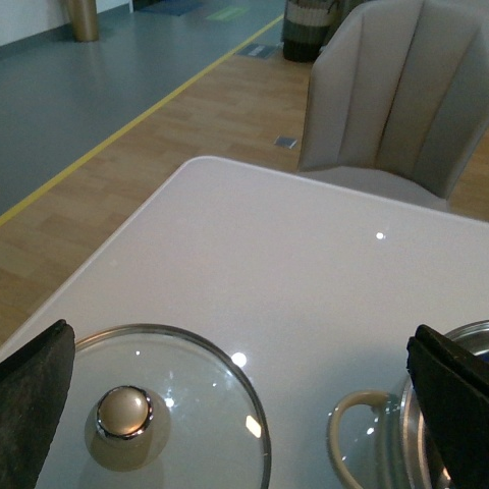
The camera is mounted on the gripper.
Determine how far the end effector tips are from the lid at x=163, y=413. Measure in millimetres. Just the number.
250
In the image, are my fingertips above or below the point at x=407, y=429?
above
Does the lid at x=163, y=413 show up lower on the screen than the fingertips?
yes
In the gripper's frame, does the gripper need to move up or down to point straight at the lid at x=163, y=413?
down
